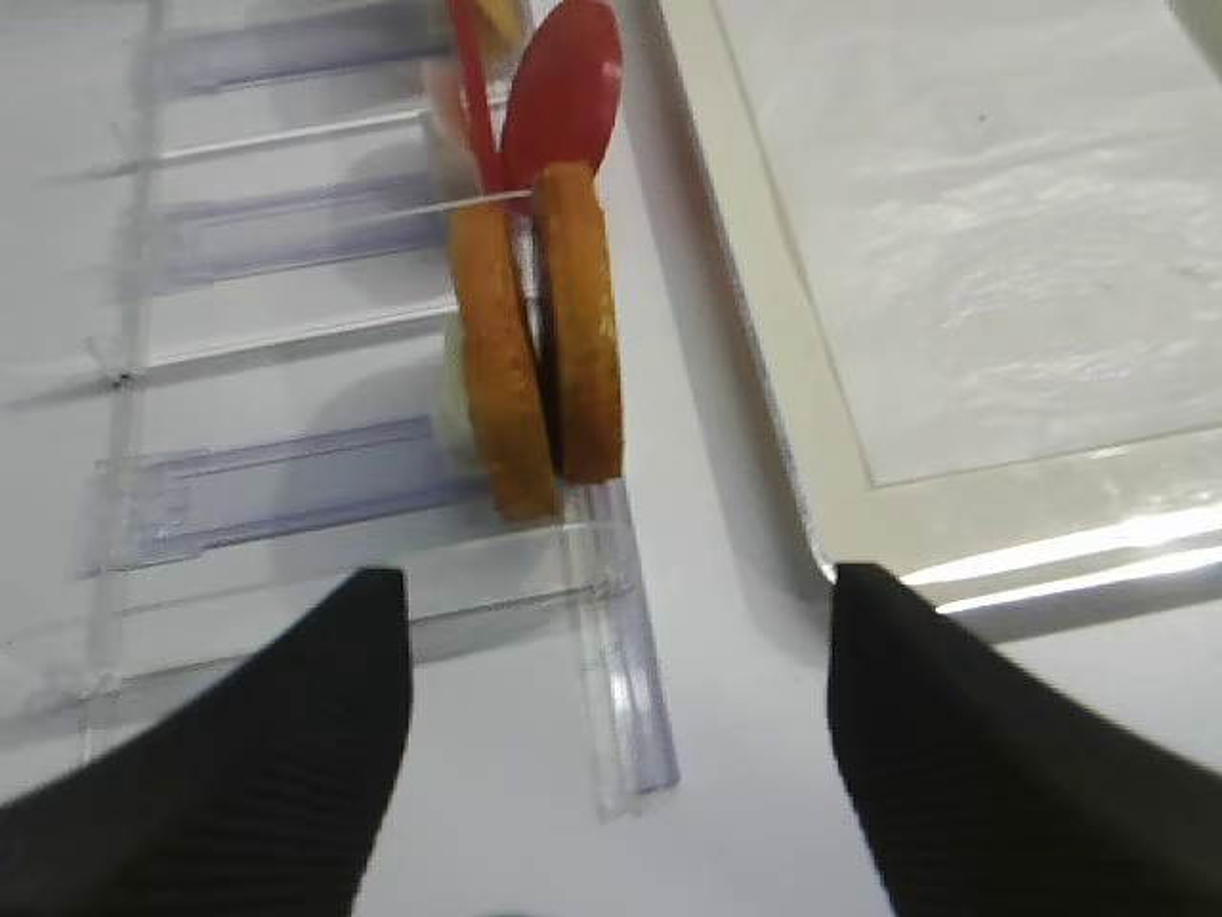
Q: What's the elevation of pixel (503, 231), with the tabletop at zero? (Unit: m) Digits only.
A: 0.097
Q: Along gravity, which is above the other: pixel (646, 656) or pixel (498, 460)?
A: pixel (498, 460)
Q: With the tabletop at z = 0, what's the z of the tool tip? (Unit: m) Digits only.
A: 0.186
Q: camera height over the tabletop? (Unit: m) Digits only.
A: 0.306
